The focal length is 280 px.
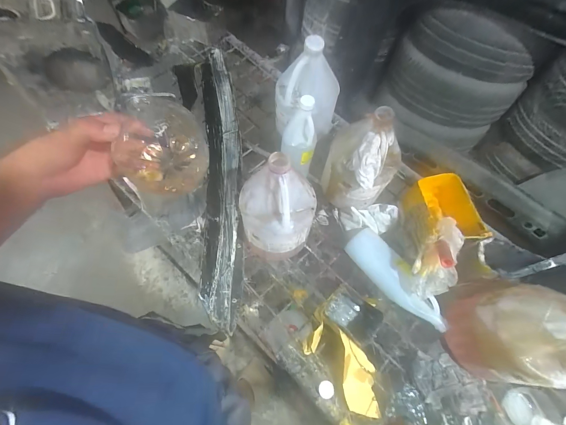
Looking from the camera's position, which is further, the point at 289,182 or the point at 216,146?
the point at 216,146

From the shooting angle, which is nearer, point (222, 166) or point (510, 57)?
point (222, 166)

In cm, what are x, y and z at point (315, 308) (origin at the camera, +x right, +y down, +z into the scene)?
(7.3, 21.4, 63.7)

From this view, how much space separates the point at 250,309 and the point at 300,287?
12.5cm

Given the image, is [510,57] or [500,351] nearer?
[500,351]

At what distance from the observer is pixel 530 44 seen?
1.096 m

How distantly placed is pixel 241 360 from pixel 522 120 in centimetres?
164.0

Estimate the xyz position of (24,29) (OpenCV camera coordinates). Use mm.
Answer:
(-430, -304, 472)

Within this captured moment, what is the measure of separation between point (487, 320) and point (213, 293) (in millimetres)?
516

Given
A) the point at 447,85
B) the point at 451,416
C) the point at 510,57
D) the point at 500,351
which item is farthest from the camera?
the point at 447,85

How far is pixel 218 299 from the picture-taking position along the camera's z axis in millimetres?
599

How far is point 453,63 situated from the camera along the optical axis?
4.316ft

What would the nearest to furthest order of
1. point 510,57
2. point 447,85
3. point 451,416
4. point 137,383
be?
point 137,383
point 451,416
point 510,57
point 447,85

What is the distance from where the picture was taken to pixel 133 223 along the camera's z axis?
4.708 ft

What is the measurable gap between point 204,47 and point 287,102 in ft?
1.492

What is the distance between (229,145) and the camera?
0.774 metres

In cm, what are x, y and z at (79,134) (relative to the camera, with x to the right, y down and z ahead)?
(-21.7, -8.3, 30.4)

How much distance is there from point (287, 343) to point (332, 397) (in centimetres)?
13.0

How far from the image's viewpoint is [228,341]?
125.4 cm

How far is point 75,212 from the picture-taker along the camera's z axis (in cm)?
149.7

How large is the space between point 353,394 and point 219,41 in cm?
106.5

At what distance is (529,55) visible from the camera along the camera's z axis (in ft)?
3.676

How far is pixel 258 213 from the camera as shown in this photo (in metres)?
0.537
